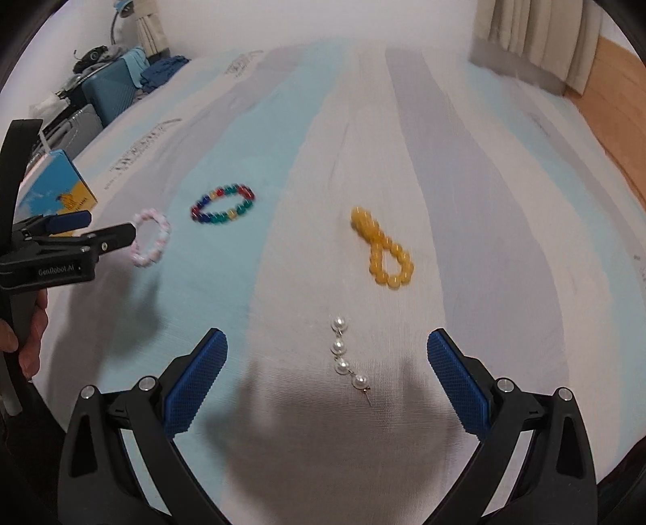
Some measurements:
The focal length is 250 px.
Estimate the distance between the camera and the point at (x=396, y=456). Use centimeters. 12.5
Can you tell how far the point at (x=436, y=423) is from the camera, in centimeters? 13.5
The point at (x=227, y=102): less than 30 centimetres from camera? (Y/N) N
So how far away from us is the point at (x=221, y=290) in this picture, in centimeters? 19.0
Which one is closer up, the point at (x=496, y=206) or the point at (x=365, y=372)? point at (x=365, y=372)
